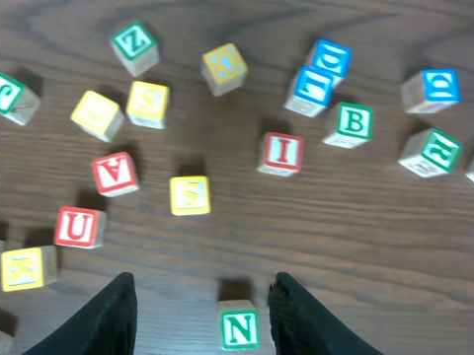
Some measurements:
**If the robot pushed the green cube at (351, 122) sideways toward the yellow block at (189, 186), would it push to the right or left, as seen by the camera?**
Left.

**If the green cube at (351, 122) were shoved to the right across the picture, would it head toward the middle or the edge?**
The edge.

**Suppose the photo is turned upside down. Does the green cube at (351, 122) end up nearer the top than the yellow block at (189, 186)?**
No.

